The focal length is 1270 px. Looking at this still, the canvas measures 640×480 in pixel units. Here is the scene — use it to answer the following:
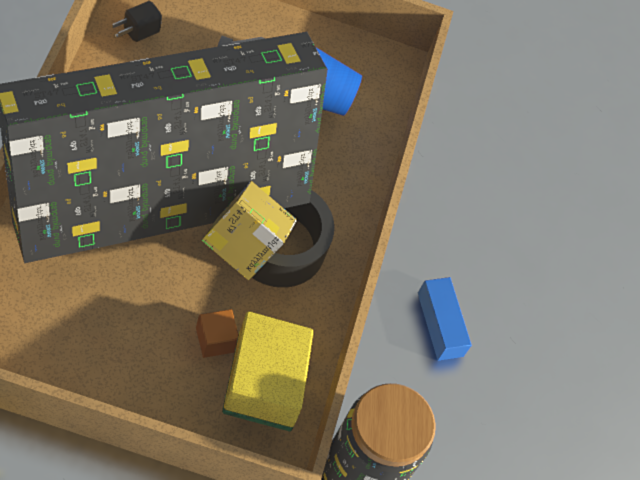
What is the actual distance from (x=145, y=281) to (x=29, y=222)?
0.523ft

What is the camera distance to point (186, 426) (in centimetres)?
124.8

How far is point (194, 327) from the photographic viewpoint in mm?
1301

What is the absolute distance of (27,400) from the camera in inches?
46.76

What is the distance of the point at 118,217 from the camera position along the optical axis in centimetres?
124.0

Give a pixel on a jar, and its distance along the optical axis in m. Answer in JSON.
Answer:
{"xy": [382, 436], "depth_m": 1.135}

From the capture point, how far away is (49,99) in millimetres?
1128

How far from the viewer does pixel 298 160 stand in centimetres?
127.4

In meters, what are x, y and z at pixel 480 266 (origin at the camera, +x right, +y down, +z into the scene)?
(0.177, 0.029, 1.406)

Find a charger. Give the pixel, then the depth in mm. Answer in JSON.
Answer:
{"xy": [140, 21], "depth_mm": 1432}

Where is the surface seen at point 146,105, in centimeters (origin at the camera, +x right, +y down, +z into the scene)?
(-15.6, -12.1, 114.2)

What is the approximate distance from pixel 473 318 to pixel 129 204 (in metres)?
0.395

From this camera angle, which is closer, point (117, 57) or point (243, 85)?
point (243, 85)

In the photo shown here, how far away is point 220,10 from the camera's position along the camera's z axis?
1505 millimetres

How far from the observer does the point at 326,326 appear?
4.364 ft

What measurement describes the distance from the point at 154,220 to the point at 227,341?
5.52 inches

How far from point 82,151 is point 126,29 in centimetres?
31.9
